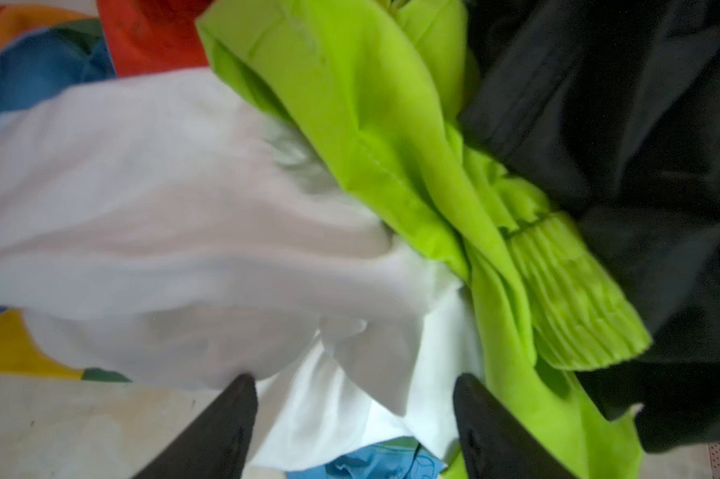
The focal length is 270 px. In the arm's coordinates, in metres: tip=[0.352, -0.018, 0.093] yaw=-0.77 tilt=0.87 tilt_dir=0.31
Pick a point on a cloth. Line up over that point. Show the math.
Cloth: pixel (399, 461)
Going straight down, the gripper lands at: (308, 374)
Offset right in the image: about 0.082 m
Offset up in the image: about -0.063 m
Image right, in the arm's axes = (cos(yaw), sin(yaw)) = (cos(-0.77), sin(-0.77)) = (0.718, -0.696)
Image up, in the arm's axes = (-sin(yaw), cos(yaw)) = (0.696, 0.718)
Move = offset right * image right + offset up * image up = 0.082 * (0.718, -0.696) + (-0.063) * (0.696, 0.718) = (0.015, -0.102) m
Goal = tip + move = (0.352, -0.018) + (0.015, -0.102) = (0.367, -0.120) m
Length of the move = sqrt(0.015^2 + (-0.102)^2) = 0.103 m
Lined up already (within 0.02 m)? 0.103 >= 0.02, so no
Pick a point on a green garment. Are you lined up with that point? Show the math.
Green garment: pixel (356, 66)
Going straight down, the gripper lands at: (308, 374)
Offset right in the image: about -0.019 m (measured in the arm's xy plane; from this camera angle, the point appears right of the landing spot)
Offset up in the image: about 0.089 m
Image right, in the arm's axes = (cos(yaw), sin(yaw)) = (cos(-0.77), sin(-0.77)) = (0.718, -0.696)
Image up, in the arm's axes = (-sin(yaw), cos(yaw)) = (0.696, 0.718)
Move = offset right * image right + offset up * image up = -0.019 * (0.718, -0.696) + 0.089 * (0.696, 0.718) = (0.048, 0.077) m
Goal = tip + move = (0.352, -0.018) + (0.048, 0.077) = (0.400, 0.059) m
Length of the move = sqrt(0.048^2 + 0.077^2) = 0.091 m
Lined up (within 0.02 m)? 0.091 >= 0.02, so no
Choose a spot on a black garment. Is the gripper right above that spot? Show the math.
Black garment: pixel (605, 105)
Going straight down, the gripper lands at: (308, 374)
Offset right in the image: about 0.041 m
Offset up in the image: about 0.076 m
Image right, in the arm's axes = (cos(yaw), sin(yaw)) = (cos(-0.77), sin(-0.77)) = (0.718, -0.696)
Image up, in the arm's axes = (-sin(yaw), cos(yaw)) = (0.696, 0.718)
Move = offset right * image right + offset up * image up = 0.041 * (0.718, -0.696) + 0.076 * (0.696, 0.718) = (0.082, 0.026) m
Goal = tip + move = (0.352, -0.018) + (0.082, 0.026) = (0.434, 0.008) m
Length of the move = sqrt(0.082^2 + 0.026^2) = 0.086 m
Lined up (within 0.02 m)? 0.086 >= 0.02, so no
